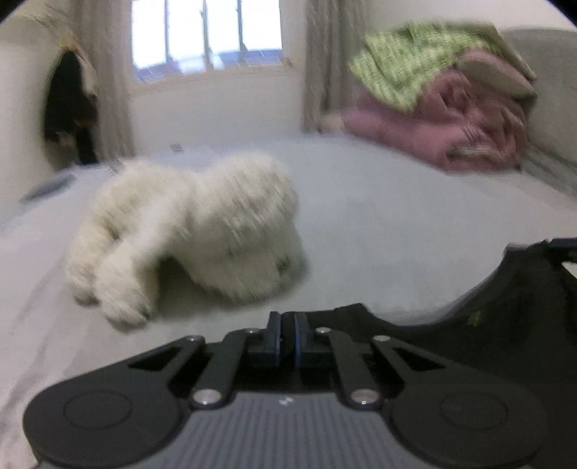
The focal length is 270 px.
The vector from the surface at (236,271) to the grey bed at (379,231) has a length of 0.20 meters.
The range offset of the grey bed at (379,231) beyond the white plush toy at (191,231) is 0.13 meters.
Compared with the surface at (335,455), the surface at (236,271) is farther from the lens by 0.19 meters.
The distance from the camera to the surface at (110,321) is 0.21 meters.
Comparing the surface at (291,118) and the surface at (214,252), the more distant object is the surface at (291,118).
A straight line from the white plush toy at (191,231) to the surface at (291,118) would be 2.09 meters long.
